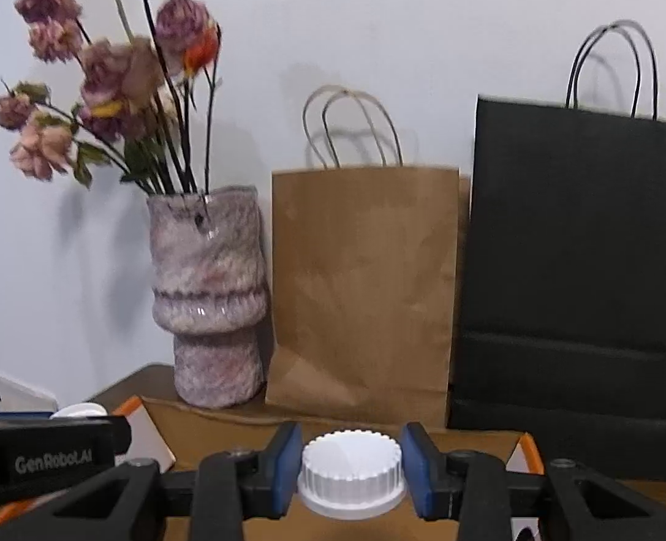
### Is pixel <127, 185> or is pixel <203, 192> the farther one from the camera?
Pixel <127, 185>

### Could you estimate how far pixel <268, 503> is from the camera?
About 88 mm

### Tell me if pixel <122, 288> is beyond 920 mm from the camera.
No

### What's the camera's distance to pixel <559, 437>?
About 356 mm

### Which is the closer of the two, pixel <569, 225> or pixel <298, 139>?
Pixel <569, 225>

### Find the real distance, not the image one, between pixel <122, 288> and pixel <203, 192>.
About 313 mm

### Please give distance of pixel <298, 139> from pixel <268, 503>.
About 475 mm

